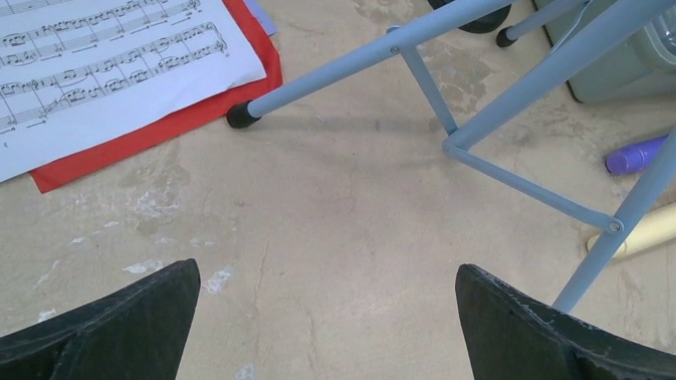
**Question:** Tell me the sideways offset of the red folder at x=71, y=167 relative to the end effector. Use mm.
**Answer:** 186 millimeters to the left

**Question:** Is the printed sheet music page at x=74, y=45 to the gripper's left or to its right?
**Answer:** Left

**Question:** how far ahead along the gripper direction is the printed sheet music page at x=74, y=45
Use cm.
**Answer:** Roughly 22.4 centimeters

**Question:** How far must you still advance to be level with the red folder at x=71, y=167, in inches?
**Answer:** Roughly 5.4 inches

